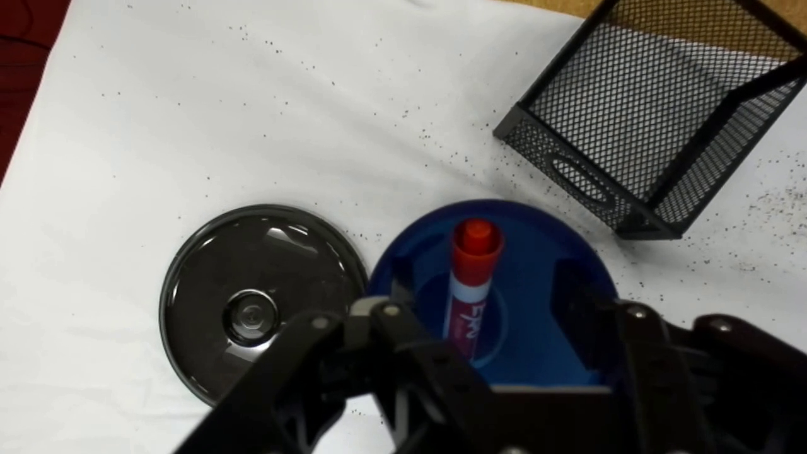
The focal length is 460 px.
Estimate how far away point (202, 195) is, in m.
0.27
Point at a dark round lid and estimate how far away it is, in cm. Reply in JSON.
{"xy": [267, 265], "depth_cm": 26.2}
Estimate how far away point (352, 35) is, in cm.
27.1
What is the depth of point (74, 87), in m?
0.27
